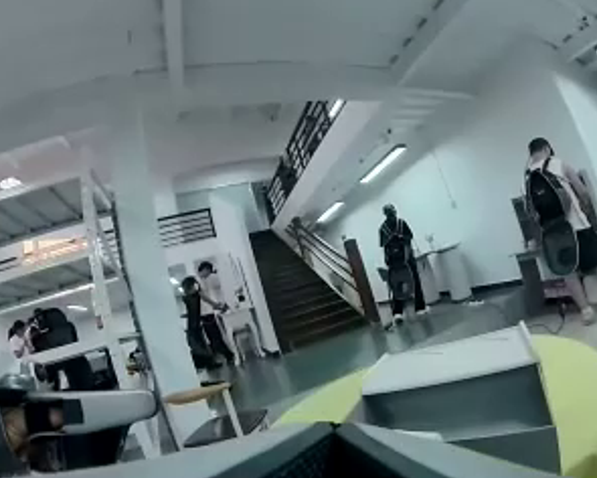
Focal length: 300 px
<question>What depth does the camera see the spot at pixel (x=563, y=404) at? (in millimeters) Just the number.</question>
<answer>251</answer>
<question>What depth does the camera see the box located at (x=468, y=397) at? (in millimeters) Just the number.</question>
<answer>327</answer>
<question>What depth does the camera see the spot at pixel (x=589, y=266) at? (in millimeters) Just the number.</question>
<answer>1924</answer>
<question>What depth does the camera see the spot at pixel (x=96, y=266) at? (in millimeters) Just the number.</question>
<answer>1367</answer>
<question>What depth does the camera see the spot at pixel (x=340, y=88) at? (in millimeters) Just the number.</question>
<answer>2724</answer>
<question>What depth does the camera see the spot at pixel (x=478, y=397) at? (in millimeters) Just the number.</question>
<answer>320</answer>
